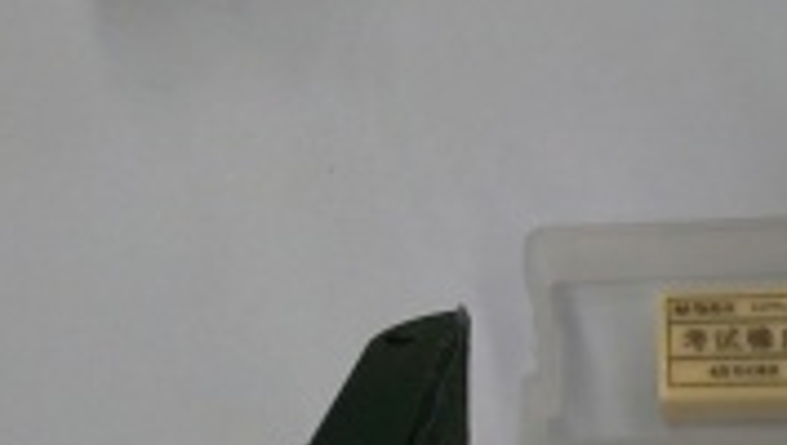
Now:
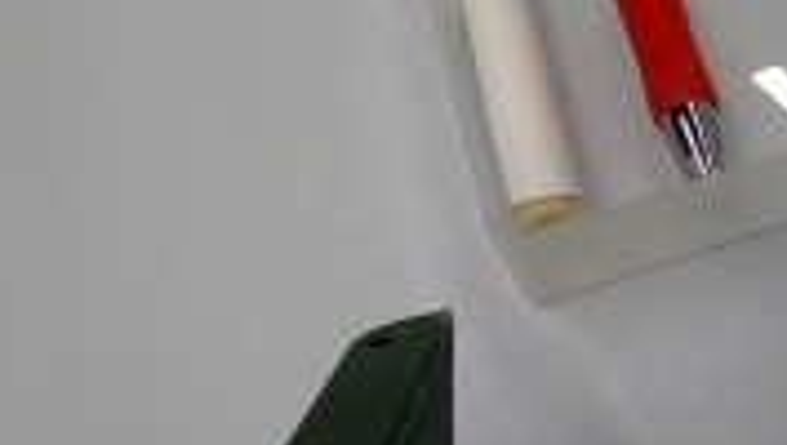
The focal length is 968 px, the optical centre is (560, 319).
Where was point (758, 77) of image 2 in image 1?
out of view
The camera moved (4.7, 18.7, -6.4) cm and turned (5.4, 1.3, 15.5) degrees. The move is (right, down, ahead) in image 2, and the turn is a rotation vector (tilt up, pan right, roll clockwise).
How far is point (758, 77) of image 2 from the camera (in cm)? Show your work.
Match in image 1: out of view, so can't triangulate
Depth by eye ≈ 17.2 cm
